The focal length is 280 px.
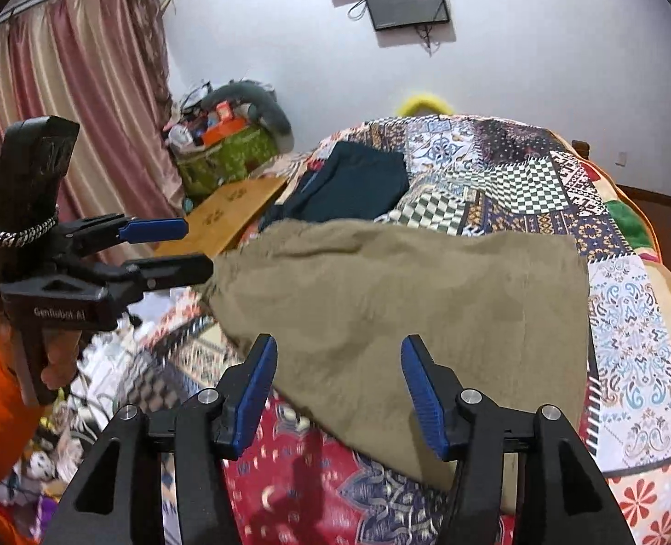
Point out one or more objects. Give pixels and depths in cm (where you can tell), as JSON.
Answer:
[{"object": "patchwork bedspread", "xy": [635, 335]}, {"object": "green bag", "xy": [226, 156], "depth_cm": 146.1}, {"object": "wooden board", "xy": [226, 216], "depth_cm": 80.5}]

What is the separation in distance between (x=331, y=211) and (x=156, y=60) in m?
2.092

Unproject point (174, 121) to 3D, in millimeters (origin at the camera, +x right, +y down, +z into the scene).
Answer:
(-1143, -1066, 1568)

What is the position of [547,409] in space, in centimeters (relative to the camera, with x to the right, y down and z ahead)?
(6.3, 4.1, 6.0)

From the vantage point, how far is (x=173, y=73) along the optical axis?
152.7 cm

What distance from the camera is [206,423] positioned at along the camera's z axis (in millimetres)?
63

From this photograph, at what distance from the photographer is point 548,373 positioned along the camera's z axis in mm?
175

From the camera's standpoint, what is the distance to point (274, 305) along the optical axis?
9.13 inches

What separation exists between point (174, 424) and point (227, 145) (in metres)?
1.651

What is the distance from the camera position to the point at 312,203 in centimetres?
56.3

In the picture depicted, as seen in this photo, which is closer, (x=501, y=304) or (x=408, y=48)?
(x=501, y=304)

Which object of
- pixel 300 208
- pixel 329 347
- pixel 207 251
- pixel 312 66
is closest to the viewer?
pixel 329 347

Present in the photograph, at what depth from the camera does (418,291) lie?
0.234 meters

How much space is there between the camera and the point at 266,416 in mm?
164

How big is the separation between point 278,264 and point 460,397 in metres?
0.234

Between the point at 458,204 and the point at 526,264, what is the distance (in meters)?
0.166

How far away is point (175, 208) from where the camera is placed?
1.612 metres

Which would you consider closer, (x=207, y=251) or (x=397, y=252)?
(x=397, y=252)
